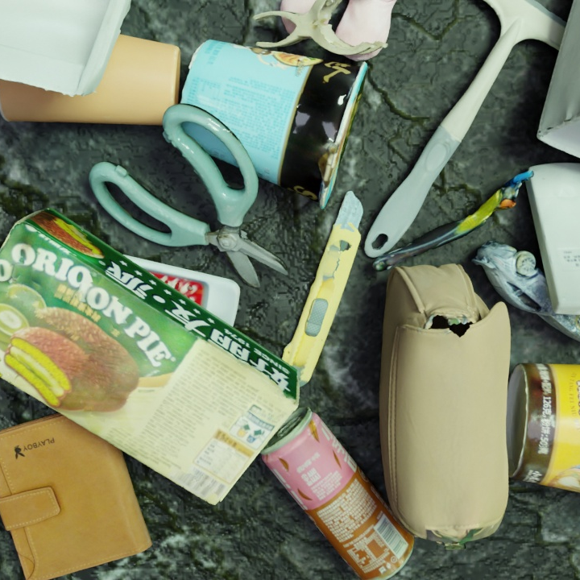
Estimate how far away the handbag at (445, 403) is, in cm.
55.7
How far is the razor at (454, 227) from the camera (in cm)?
58.8
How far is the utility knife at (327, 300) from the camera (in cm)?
61.1
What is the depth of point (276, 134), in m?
0.494
